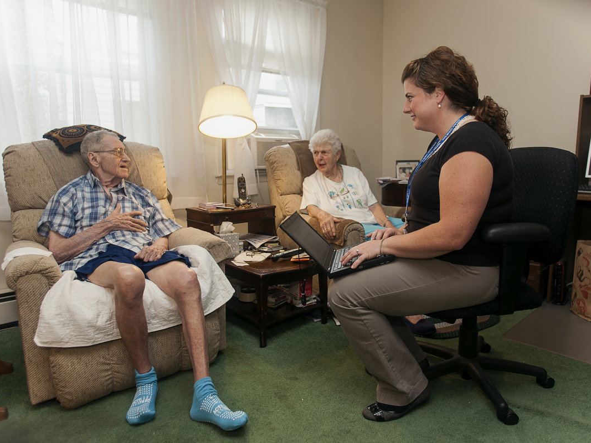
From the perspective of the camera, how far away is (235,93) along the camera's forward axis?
2420 mm

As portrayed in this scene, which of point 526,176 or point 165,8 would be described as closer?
point 526,176

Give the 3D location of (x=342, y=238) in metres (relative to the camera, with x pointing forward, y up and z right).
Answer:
(2.09, -0.10, 0.26)

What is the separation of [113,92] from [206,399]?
1876mm

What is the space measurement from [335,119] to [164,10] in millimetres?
1670

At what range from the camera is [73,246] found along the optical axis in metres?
1.65

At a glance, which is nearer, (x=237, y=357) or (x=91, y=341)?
(x=91, y=341)

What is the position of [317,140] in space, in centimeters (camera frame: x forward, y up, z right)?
(252, 54, 15)

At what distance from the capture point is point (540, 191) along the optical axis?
136 cm

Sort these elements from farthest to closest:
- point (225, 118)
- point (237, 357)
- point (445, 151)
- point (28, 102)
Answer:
point (225, 118)
point (28, 102)
point (237, 357)
point (445, 151)

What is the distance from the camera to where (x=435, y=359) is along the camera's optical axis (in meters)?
1.70

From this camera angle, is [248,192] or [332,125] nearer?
[248,192]

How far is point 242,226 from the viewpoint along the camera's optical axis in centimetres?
295

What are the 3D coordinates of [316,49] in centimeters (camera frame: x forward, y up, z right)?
(325, 147, 18)

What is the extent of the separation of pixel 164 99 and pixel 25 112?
76cm

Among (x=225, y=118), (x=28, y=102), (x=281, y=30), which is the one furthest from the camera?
(x=281, y=30)

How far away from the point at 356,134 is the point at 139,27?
6.86 ft

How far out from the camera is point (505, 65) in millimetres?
2917

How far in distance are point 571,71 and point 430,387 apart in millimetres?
2460

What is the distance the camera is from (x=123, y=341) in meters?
1.44

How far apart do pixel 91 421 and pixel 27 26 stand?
79.0 inches

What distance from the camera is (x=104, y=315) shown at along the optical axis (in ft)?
4.64

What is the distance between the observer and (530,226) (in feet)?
3.75
